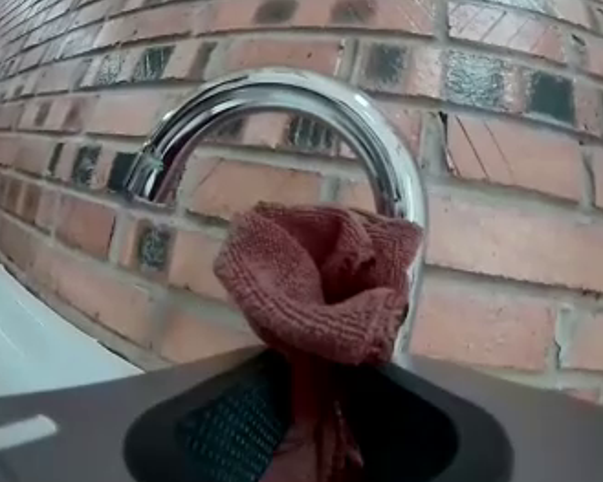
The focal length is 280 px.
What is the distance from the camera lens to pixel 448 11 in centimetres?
17.8

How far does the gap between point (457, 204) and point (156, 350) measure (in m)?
0.269

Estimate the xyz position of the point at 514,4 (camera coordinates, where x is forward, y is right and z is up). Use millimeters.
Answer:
(161, 199, 221)

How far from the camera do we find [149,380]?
0.245 ft

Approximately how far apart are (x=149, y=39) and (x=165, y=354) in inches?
13.39

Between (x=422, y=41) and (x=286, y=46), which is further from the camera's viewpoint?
(x=286, y=46)

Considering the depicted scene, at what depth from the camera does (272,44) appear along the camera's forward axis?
217mm

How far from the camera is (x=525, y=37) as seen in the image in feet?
0.523

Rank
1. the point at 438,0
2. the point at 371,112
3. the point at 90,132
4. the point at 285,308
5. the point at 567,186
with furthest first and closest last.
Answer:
the point at 90,132
the point at 438,0
the point at 567,186
the point at 371,112
the point at 285,308

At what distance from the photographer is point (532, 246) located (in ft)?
0.516

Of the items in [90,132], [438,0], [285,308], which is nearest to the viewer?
[285,308]

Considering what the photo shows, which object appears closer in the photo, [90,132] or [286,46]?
[286,46]

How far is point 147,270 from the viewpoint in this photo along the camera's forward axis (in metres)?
0.233

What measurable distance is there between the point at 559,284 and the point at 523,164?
0.305ft

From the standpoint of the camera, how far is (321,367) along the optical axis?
0.092 metres

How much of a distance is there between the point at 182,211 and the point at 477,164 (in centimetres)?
23.6

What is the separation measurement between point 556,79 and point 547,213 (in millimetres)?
121

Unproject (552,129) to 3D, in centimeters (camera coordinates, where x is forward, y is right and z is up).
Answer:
(15.4, 19.4, 8.3)

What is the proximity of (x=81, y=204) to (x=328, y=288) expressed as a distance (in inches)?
12.17

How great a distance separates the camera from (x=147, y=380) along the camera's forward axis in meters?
0.074

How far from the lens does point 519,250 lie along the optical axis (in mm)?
160

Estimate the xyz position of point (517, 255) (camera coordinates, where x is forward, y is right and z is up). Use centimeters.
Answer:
(16.0, 14.9, -1.3)

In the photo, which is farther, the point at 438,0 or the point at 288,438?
the point at 438,0
